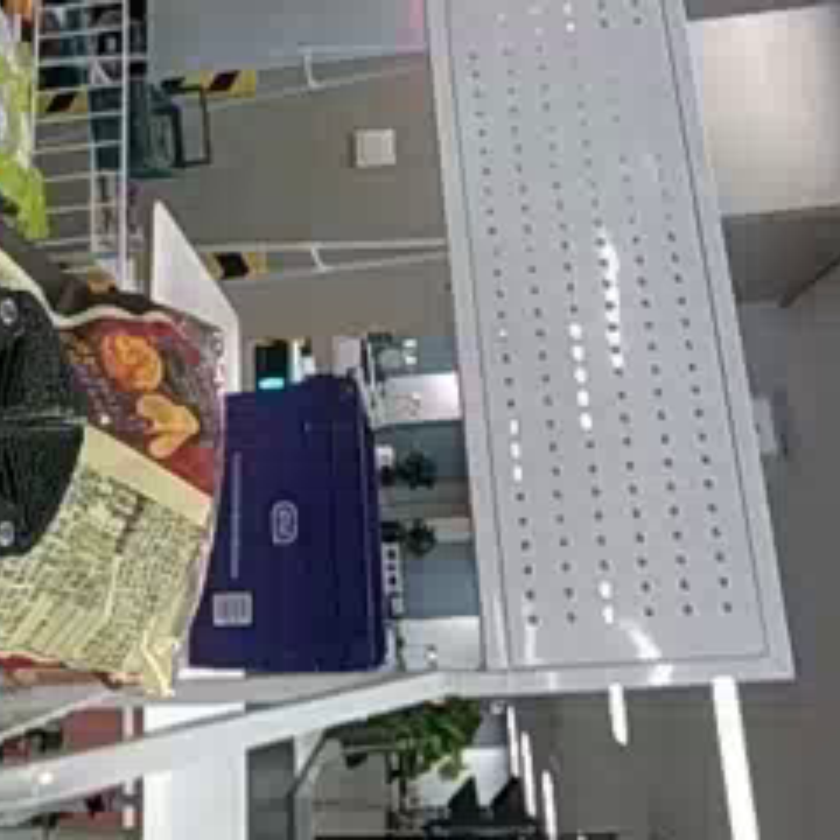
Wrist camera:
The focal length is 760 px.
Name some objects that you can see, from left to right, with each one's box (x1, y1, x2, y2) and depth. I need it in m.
1. dark blue box: [189, 378, 385, 672]; 1.321 m
2. green plant: [332, 696, 483, 780]; 7.296 m
3. green plant: [402, 522, 438, 556]; 13.444 m
4. white perforated metal shelf: [430, 0, 791, 690]; 0.494 m

